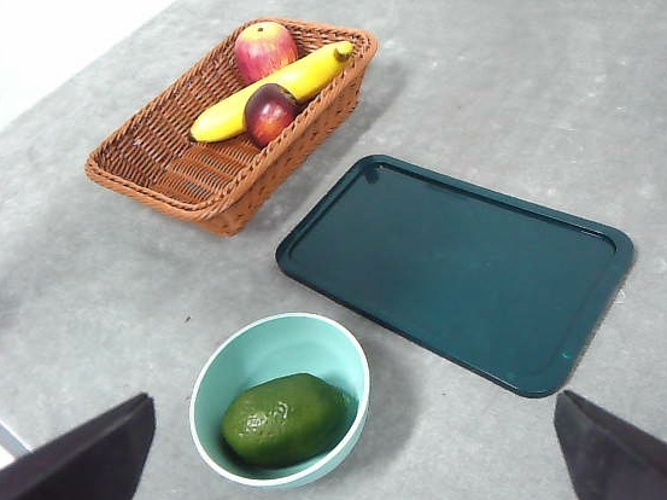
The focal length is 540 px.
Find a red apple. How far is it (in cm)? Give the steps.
Position in the image: (263, 47)
Edges: (236, 61), (290, 34)
Size in the image = √((290 − 236)² + (61 − 34)²) = 60 px
Physical size ≈ 6.7 cm
Depth = focal length × physical size ÷ size in the image = 540 × 6.7 ÷ 60 = 60.3 cm
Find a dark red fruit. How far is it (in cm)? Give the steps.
Position in the image: (270, 109)
Edges: (247, 133), (288, 92)
Size in the image = √((288 − 247)² + (133 − 92)²) = 58 px
Physical size ≈ 5.8 cm
Depth = focal length × physical size ÷ size in the image = 540 × 5.8 ÷ 58 = 54.0 cm
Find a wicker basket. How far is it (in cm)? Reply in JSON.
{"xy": [177, 172], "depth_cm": 59.5}
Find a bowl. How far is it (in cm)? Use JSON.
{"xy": [267, 348], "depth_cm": 40.0}
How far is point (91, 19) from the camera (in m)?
0.797
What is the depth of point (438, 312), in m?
0.425
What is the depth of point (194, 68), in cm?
60.6
